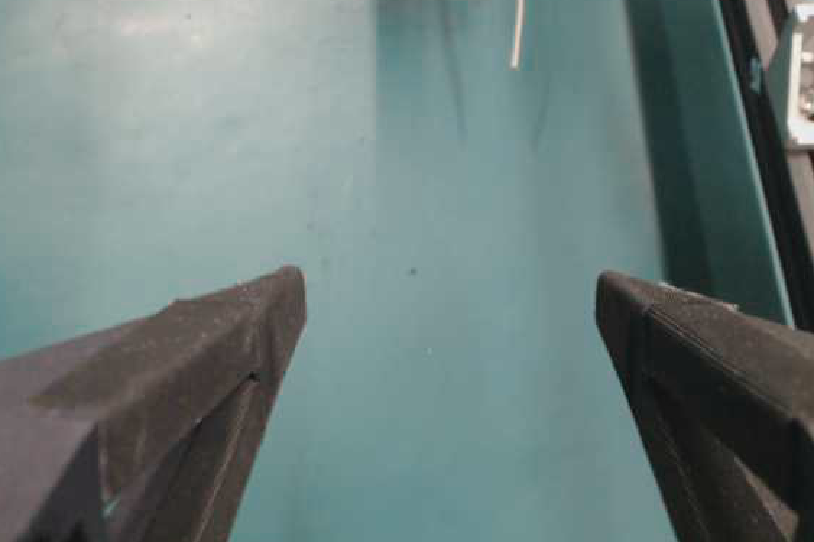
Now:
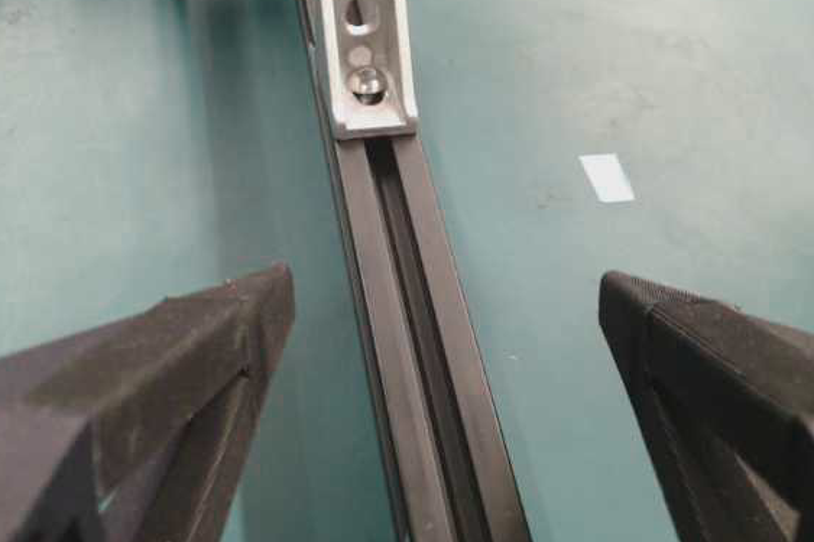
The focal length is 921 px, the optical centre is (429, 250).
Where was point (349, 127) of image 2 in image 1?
[799, 141]
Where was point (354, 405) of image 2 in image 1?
hidden
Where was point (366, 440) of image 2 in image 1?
hidden
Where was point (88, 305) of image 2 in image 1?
[564, 250]
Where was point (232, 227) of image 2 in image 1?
[667, 199]
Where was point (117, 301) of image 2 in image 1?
[585, 249]
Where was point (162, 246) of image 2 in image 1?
[614, 209]
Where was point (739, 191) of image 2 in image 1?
out of view
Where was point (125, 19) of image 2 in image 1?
[566, 8]
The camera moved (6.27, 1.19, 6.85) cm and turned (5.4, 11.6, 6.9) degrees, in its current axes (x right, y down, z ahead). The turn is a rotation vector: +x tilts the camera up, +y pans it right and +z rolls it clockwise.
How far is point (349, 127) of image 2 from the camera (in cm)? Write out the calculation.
Same point in image 1: (799, 141)
Lens distortion: small
Without the rotation = (799, 141) rotated by (-5.4, -11.6, -6.9) degrees = (585, 202)
Shift in x = 585 − 349 = 236 px
Pixels from centre = 585 − 429 = 156 px
Depth = (focal length × move right − pixels from centre × move ahead) ÷ shift = (921 × 6.27 − 156 × 6.85) ÷ 236 = (5774.67 − 1068.6) ÷ 236 = 4706.07 ÷ 236 = 19.9 cm
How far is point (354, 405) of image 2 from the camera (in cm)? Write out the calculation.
Same point in image 1: hidden, so can't triangulate
Estimated depth ≈ 19.9 cm
